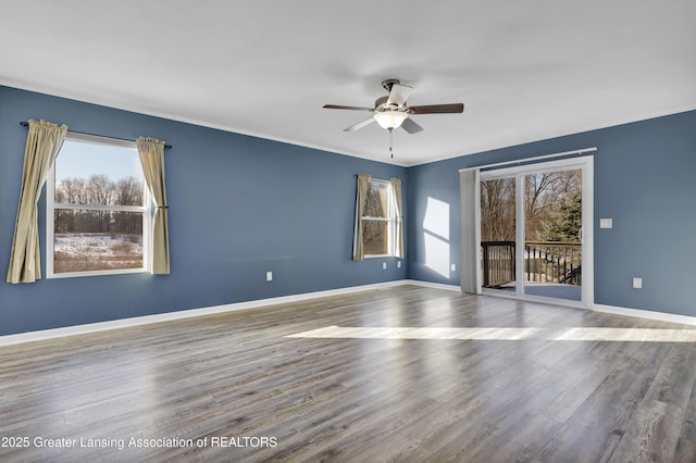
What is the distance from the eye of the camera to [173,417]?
83.0 inches

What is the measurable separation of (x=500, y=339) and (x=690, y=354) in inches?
61.7

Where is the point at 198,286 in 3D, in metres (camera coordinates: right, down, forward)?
(-2.03, 0.75, 4.70)

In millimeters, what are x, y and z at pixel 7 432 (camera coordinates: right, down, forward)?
(-1929, 1135, 1958)

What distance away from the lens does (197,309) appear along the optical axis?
4676mm

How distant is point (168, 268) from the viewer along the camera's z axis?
433 cm

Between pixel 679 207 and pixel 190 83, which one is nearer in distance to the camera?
pixel 190 83

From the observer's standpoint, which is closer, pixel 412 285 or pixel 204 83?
pixel 204 83

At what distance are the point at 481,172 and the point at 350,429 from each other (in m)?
5.37

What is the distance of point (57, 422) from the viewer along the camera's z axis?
2.06 metres

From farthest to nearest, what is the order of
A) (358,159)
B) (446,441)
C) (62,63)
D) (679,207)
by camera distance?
1. (358,159)
2. (679,207)
3. (62,63)
4. (446,441)

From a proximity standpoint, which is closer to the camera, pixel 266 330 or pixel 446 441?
pixel 446 441

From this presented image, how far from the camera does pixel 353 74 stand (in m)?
3.25

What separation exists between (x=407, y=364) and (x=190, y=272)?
3162mm

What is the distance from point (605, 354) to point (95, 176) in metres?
5.62

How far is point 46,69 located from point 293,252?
3.64 metres

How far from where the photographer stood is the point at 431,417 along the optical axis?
2100 mm

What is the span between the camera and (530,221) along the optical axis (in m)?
5.68

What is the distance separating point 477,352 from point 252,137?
4.22 meters

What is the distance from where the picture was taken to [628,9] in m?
2.29

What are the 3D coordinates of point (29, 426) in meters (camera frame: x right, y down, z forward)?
(-1.85, 1.14, 2.01)

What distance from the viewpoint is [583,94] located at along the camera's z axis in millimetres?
3725

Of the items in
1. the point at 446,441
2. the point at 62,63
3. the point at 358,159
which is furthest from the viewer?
the point at 358,159
